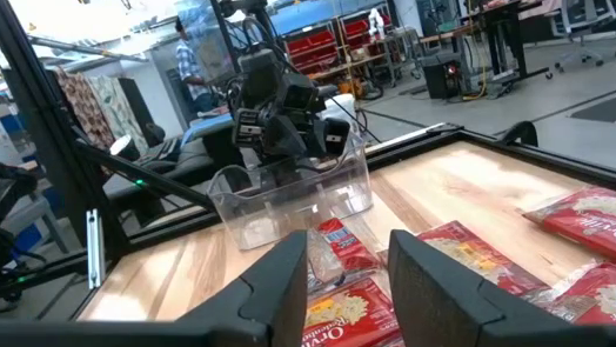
> Which has more distance from the camera: the tub or the surface at (615, 235)?
tub
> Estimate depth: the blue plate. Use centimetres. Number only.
not in frame
